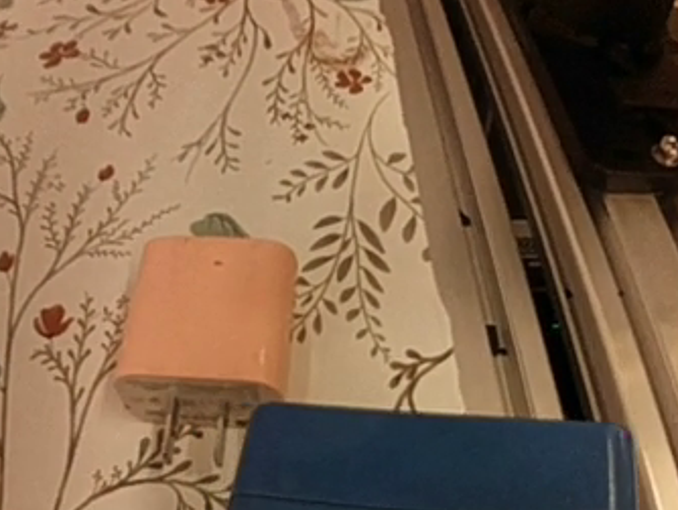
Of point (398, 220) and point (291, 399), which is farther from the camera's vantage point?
point (398, 220)

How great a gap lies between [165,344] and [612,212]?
0.157 m

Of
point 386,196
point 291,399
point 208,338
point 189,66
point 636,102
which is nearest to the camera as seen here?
point 208,338

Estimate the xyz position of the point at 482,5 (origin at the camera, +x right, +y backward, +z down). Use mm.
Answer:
(66, -314, -121)

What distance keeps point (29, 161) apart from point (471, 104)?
17.3 cm

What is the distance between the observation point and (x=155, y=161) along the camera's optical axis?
236mm

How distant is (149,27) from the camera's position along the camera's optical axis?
0.960ft

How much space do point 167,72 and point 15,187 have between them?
7.9cm

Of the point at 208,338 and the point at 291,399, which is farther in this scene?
the point at 291,399

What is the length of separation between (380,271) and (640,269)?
3.38 inches

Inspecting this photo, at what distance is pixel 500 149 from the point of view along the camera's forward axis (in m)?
0.257

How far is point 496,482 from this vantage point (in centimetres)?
8.8

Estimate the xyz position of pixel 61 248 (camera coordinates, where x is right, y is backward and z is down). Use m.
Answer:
(-0.089, -0.211, -0.003)

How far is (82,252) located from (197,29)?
5.04 inches

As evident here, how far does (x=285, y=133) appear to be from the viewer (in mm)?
247

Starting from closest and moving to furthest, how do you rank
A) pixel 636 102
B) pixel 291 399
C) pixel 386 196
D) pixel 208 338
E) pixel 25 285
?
pixel 208 338
pixel 291 399
pixel 25 285
pixel 386 196
pixel 636 102

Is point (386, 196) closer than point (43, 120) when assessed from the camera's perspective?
Yes

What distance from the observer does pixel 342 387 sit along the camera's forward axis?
18.2 centimetres

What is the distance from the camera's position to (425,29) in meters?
0.308

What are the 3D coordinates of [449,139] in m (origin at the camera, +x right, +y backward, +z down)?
(0.041, -0.254, -0.043)

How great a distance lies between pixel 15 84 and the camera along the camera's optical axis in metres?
0.268

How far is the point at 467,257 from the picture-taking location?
21.6cm

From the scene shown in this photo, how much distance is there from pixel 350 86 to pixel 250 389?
5.80 inches
